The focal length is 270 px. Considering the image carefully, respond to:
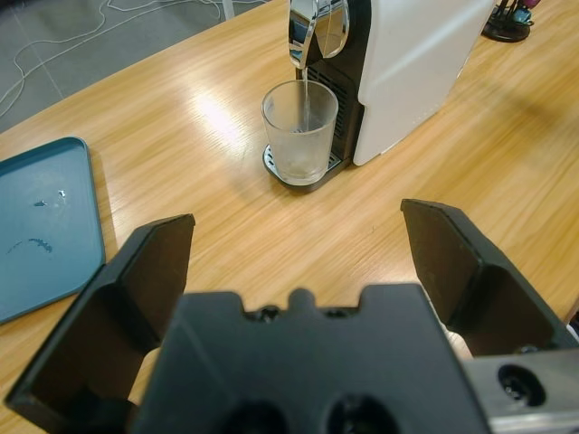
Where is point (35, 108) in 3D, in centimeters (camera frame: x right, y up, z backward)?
(-153.1, 74.5, -153.4)

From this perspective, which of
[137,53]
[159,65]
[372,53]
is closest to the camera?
[372,53]

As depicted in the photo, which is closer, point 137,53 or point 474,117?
point 474,117

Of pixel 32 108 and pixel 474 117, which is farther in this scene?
pixel 32 108

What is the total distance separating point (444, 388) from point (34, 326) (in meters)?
0.385

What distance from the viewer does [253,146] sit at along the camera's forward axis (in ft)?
1.231

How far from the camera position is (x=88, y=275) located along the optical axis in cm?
29.6

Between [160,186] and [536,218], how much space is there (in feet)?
1.525

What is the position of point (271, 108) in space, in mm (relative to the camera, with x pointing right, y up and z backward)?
(-24, 128, -273)

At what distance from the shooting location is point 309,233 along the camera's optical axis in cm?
31.5

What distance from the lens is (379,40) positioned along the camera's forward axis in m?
0.203

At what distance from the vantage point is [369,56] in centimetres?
21.1

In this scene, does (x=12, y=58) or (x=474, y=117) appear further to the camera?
(x=12, y=58)

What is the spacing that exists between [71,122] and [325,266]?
44.4cm

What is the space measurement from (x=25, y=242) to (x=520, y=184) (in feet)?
2.010

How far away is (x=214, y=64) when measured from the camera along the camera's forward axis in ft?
1.496

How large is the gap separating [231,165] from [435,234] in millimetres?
314

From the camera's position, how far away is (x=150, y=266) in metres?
0.087

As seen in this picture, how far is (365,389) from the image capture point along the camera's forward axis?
0.041 metres

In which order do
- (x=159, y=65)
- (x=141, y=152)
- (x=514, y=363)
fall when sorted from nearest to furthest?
(x=514, y=363) → (x=141, y=152) → (x=159, y=65)

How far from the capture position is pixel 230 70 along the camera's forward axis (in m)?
0.449

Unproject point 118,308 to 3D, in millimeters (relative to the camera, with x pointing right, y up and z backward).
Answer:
(-50, -21, -75)

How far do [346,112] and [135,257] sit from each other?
250 millimetres
